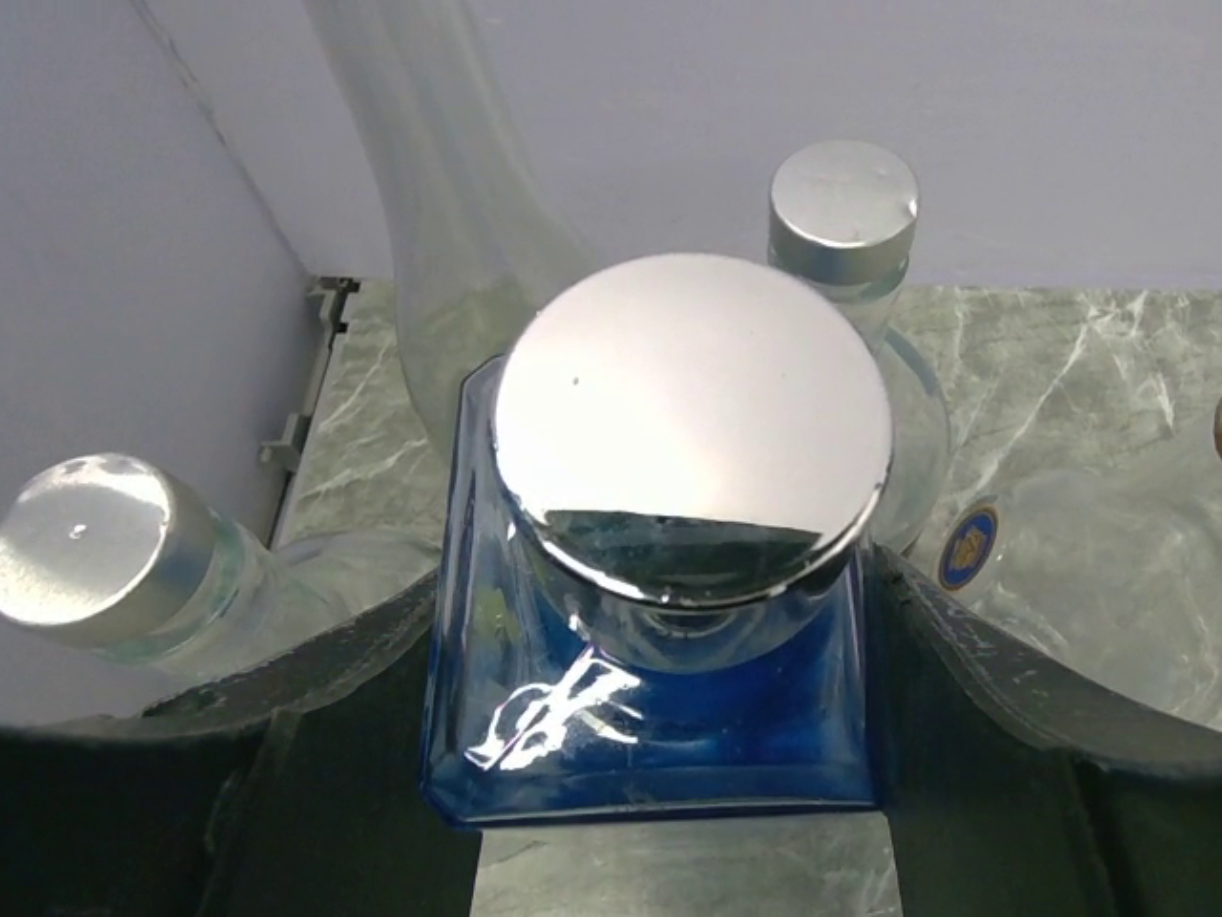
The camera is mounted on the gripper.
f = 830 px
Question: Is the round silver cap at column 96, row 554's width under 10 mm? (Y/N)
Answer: N

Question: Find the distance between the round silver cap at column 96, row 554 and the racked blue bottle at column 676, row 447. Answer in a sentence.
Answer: distance from the round silver cap at column 96, row 554 to the racked blue bottle at column 676, row 447 is roughly 117 mm

